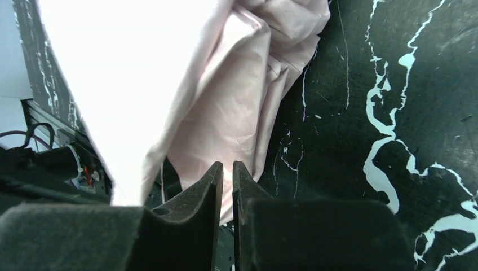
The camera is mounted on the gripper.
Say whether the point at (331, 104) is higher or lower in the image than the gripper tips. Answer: The point at (331, 104) is higher in the image.
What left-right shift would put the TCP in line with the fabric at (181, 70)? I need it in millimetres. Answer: Measured sideways from the fingers, the position of the fabric at (181, 70) is 18 mm to the left.
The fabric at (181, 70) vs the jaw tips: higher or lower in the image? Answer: In the image, the fabric at (181, 70) appears higher than the jaw tips.
